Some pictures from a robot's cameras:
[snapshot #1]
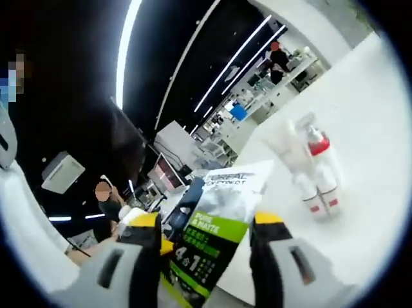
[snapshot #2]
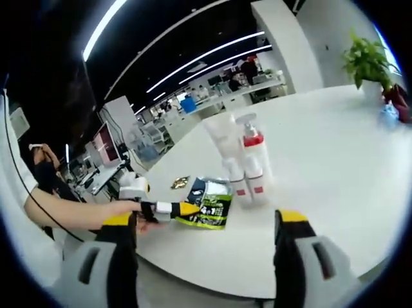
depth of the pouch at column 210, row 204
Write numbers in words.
thirty centimetres
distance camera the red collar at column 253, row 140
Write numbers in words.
twenty-two centimetres
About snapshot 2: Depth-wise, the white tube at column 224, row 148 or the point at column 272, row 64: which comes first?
the white tube at column 224, row 148
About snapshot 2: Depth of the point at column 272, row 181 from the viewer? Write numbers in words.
twenty-eight centimetres
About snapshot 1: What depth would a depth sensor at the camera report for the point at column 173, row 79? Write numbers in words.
two hundred eighty centimetres
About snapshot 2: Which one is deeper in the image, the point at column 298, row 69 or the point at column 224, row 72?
the point at column 224, row 72
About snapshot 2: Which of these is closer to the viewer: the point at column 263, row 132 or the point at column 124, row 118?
the point at column 263, row 132
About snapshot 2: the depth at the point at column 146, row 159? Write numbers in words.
three hundred seventy centimetres
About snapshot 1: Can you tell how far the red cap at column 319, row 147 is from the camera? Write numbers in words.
fourteen centimetres
